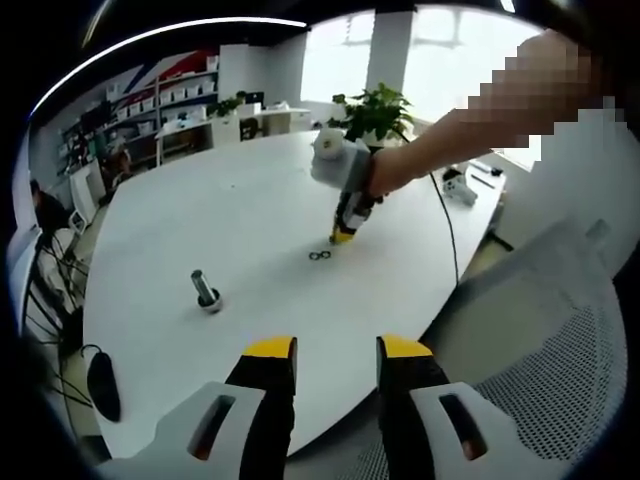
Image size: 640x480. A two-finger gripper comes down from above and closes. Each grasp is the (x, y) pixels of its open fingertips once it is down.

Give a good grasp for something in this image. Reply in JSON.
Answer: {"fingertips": [[194, 295], [214, 285]]}

